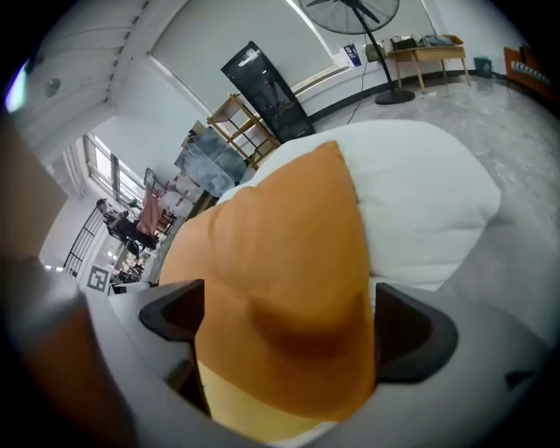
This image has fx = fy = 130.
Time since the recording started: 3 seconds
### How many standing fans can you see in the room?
There is one standing fan.

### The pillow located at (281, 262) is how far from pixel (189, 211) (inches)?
88.8 inches.

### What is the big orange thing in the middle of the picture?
It looks like an orange pillow or cushion.

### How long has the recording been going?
3 seconds

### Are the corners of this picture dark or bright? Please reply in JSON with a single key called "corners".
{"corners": "dark"}

